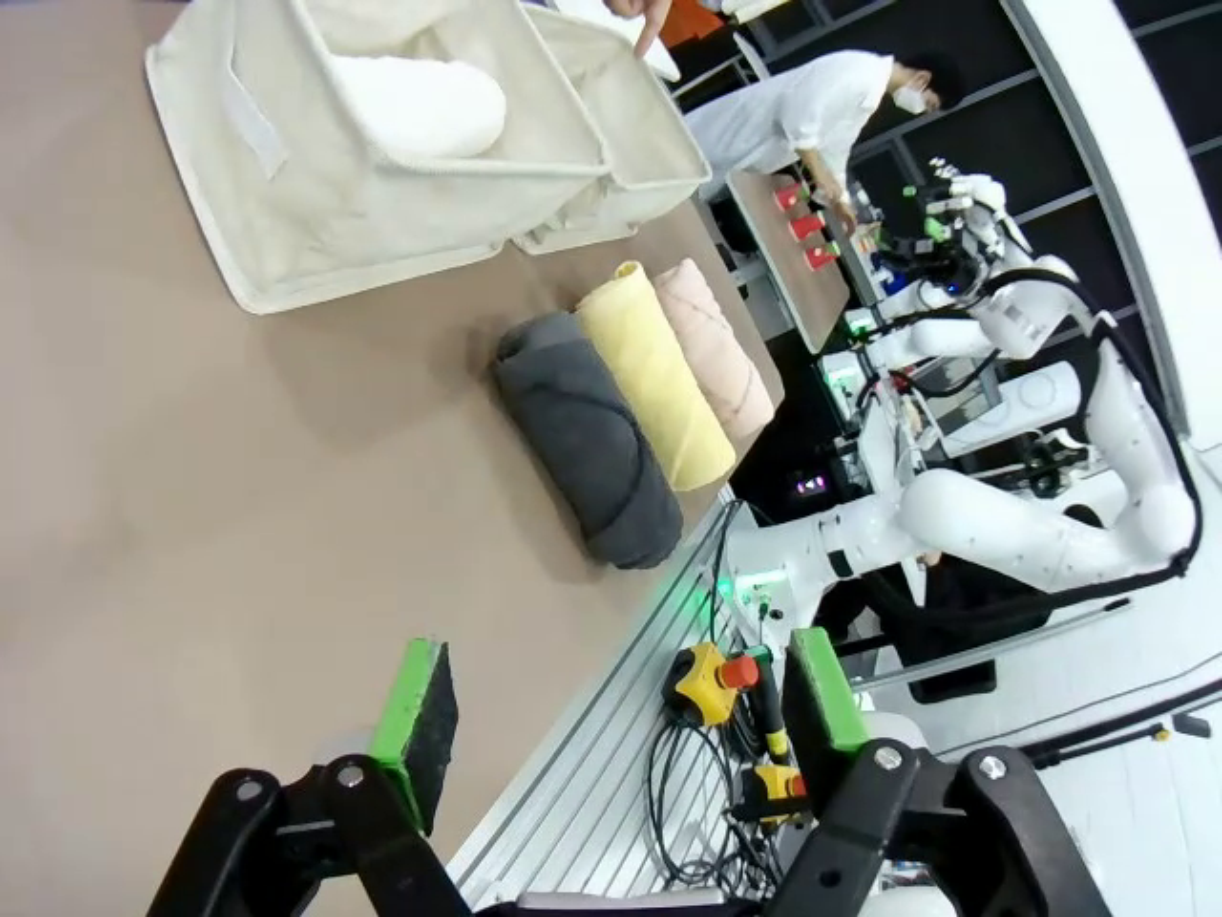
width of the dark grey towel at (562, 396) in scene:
76 millimeters
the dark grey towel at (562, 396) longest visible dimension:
204 millimeters
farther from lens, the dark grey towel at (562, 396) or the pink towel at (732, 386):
The pink towel
